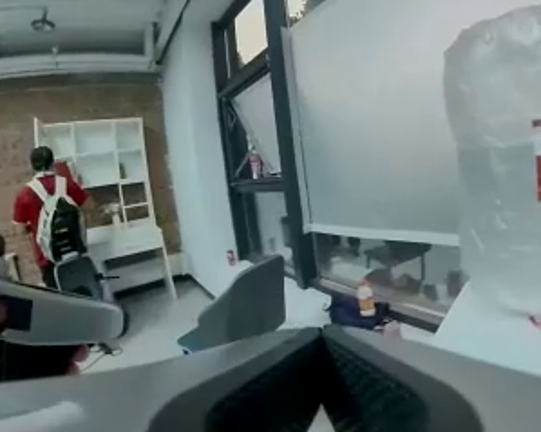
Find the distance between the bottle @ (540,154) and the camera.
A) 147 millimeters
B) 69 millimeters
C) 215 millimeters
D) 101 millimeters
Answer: C
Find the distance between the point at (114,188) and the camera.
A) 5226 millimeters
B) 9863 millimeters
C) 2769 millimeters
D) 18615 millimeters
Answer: C
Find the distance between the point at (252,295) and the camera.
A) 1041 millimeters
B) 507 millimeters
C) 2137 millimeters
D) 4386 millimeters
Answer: A
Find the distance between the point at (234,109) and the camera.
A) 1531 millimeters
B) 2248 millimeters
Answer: B
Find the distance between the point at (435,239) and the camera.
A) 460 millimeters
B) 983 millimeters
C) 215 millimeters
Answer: B
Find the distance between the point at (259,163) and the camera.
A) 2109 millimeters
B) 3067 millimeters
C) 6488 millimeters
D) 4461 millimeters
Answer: A
